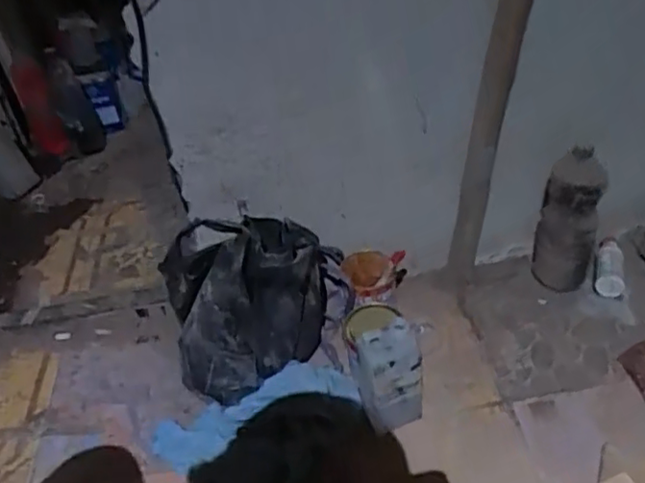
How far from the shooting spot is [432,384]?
113.0 cm

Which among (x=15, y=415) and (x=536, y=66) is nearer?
(x=536, y=66)

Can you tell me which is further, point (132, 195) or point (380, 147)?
point (132, 195)

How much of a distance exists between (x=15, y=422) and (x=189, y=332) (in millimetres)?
375

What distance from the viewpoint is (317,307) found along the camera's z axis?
1.14 m

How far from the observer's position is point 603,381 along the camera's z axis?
3.515ft

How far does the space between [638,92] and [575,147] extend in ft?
0.51

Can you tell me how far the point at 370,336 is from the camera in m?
0.94

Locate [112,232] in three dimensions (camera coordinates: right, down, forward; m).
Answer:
(-0.505, -0.021, 1.539)

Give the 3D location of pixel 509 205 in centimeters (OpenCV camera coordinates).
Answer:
(36.5, -7.1, 121.4)

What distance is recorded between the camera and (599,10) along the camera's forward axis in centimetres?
97.6

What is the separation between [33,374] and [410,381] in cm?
76.0

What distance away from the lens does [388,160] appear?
1165 millimetres

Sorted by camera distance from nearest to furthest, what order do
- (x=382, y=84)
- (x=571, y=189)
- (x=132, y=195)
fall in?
(x=382, y=84) → (x=571, y=189) → (x=132, y=195)

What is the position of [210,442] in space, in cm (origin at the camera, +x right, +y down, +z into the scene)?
(-18.0, 32.5, 103.6)

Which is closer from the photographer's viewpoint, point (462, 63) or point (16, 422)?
point (462, 63)

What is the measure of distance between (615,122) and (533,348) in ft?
1.44

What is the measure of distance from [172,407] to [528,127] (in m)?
0.80

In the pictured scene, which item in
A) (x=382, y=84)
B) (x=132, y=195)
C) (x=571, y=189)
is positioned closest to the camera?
(x=382, y=84)

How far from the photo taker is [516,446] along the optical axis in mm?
1008

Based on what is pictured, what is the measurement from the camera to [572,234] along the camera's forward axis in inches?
45.74

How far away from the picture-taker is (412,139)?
1134mm

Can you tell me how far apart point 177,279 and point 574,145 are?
739 mm
